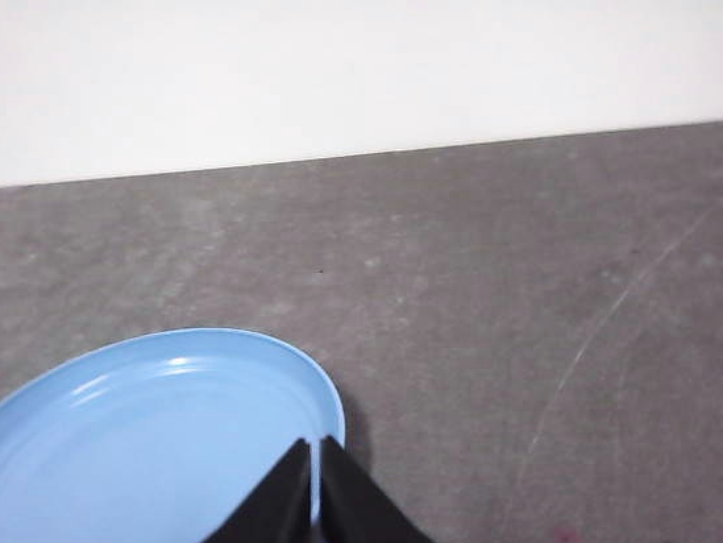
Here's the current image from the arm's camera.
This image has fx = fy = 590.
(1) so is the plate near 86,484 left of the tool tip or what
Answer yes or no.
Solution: yes
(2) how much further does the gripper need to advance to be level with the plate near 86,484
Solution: Looks like 146 mm.
